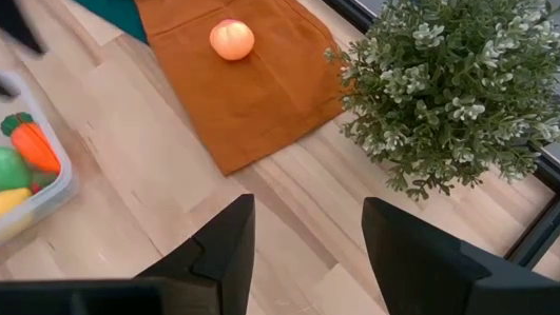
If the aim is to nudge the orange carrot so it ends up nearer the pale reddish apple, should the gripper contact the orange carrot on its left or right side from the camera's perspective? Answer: left
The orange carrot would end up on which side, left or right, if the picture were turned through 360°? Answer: left
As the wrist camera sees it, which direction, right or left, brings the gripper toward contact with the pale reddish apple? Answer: left
